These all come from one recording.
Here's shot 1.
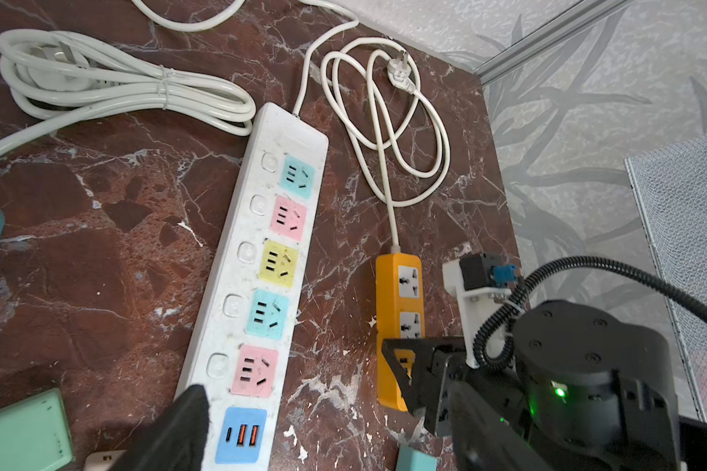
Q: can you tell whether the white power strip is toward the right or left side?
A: Left
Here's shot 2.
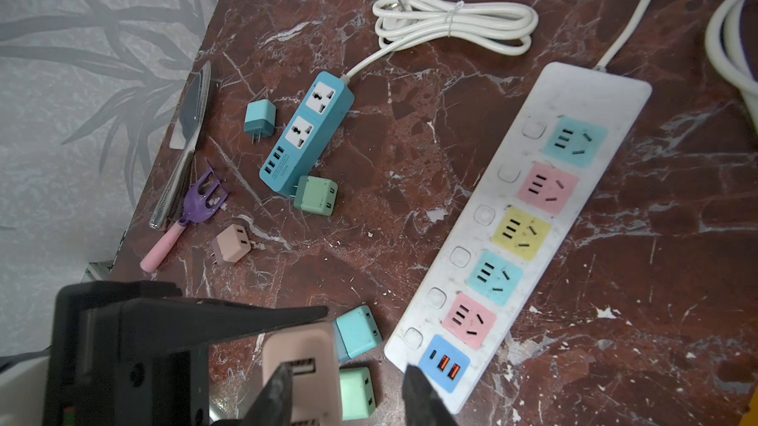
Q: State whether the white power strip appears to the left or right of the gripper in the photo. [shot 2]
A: Right
